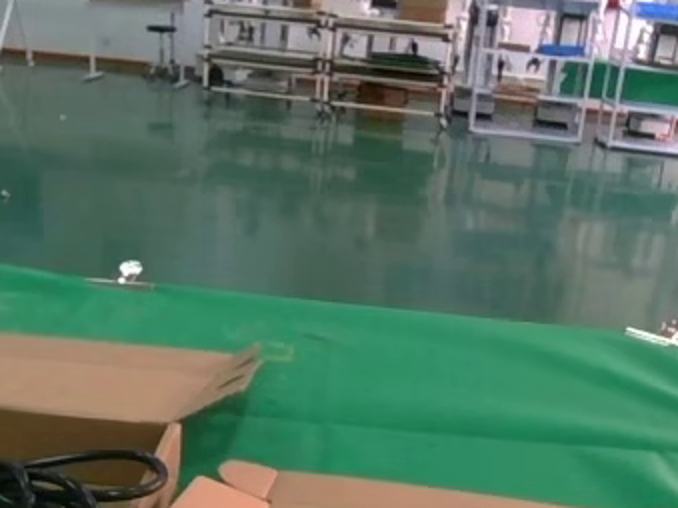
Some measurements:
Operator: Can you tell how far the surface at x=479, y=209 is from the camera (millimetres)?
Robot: 4073mm or so.
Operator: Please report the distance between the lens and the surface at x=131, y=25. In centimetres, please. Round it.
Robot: Somewhere near 625cm.
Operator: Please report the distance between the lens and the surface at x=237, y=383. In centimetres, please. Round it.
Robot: That's 57cm.
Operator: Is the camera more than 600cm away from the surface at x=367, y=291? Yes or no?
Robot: no
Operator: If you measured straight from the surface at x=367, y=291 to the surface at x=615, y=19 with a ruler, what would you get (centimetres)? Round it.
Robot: Estimated: 361cm.
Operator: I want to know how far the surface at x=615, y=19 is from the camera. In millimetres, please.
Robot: I'd estimate 5528mm.
